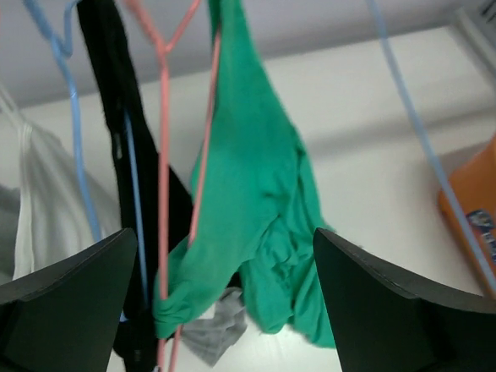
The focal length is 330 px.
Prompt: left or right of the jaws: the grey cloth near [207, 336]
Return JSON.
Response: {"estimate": "left"}

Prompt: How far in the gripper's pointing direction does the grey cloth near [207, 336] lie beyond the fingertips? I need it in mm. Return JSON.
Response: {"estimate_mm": 62}

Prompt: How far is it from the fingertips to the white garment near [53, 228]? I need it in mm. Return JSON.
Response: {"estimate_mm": 296}

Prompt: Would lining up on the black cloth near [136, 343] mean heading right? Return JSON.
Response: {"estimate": false}

